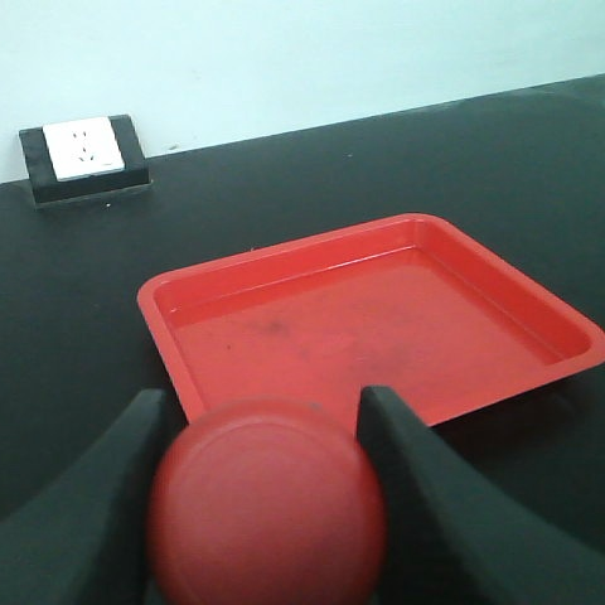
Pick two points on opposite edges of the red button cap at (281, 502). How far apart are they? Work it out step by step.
Actual size ≈ 3.8 cm
Edges: (150, 502), (382, 502)
Size in the image = 382 - 150 = 232 px
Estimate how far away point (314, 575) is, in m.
0.087
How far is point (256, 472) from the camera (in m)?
0.092
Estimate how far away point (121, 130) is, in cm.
84.6
